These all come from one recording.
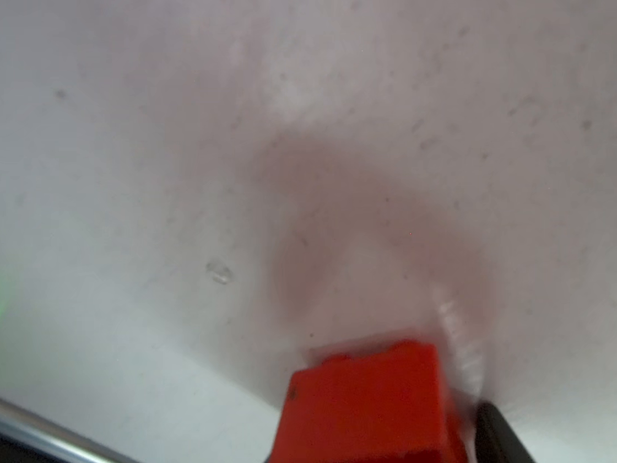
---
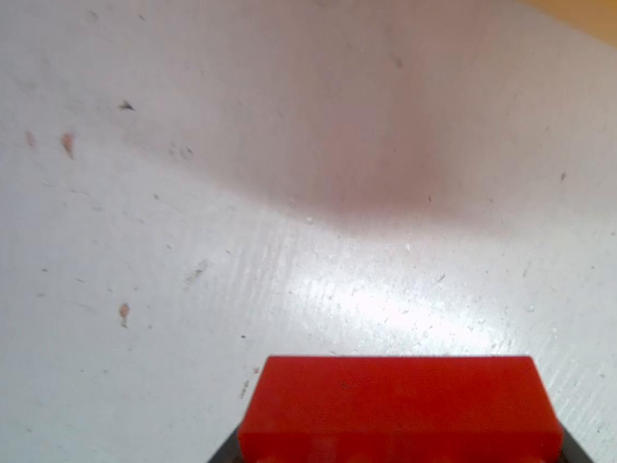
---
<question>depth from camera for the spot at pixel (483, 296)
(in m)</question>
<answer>0.140 m</answer>
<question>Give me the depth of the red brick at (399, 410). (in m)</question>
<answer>0.074 m</answer>
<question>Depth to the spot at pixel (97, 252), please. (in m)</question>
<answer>0.165 m</answer>
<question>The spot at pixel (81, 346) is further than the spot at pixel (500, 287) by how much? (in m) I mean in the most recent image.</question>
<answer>0.045 m</answer>
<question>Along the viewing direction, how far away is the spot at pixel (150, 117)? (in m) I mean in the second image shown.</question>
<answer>0.142 m</answer>
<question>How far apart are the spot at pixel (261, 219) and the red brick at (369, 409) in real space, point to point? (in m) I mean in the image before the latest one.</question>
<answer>0.037 m</answer>
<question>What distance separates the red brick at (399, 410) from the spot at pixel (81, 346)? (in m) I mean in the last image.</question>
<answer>0.154 m</answer>
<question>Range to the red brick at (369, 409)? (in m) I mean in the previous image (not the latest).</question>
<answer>0.067 m</answer>
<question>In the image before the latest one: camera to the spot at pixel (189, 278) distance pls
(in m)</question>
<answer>0.081 m</answer>
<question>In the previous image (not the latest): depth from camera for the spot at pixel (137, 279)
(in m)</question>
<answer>0.083 m</answer>
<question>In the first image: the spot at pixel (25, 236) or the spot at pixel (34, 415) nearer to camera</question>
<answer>the spot at pixel (25, 236)</answer>
